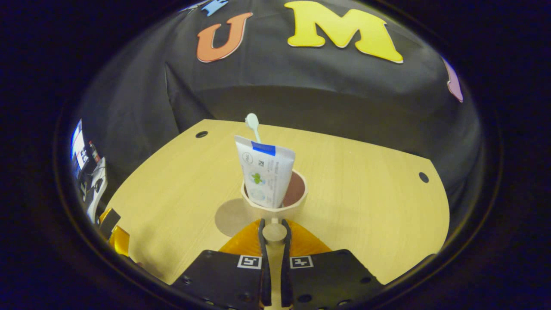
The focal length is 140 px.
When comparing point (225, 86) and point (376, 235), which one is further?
point (225, 86)

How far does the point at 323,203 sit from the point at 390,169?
9.35 inches

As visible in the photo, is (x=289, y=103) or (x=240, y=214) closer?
(x=240, y=214)

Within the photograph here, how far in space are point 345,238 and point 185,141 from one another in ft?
1.83

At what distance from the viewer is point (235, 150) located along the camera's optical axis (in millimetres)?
362

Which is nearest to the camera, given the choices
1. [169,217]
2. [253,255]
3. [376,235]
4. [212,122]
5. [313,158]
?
[253,255]

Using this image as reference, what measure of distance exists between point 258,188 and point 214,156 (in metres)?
0.27

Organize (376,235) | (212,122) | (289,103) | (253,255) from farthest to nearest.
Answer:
(212,122) → (289,103) → (376,235) → (253,255)

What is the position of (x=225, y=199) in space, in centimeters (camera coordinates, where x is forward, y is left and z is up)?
(23.9, 9.7, -8.8)

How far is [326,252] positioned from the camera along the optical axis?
0.07 meters

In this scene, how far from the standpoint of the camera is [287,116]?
17.90 inches

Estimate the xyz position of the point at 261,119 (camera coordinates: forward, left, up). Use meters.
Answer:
(0.497, 0.057, 0.165)

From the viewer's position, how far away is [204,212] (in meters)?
0.21

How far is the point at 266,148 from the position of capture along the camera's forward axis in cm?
10.3

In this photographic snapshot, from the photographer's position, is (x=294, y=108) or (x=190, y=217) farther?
(x=294, y=108)

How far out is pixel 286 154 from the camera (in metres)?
0.10

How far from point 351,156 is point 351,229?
21.9 cm

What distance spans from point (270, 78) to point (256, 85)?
59mm

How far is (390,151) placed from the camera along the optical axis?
345mm

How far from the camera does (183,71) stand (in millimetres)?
435

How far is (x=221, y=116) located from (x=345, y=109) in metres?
0.48

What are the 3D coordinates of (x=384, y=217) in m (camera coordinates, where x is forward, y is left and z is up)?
(0.183, -0.208, -0.128)

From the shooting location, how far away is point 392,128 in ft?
1.07
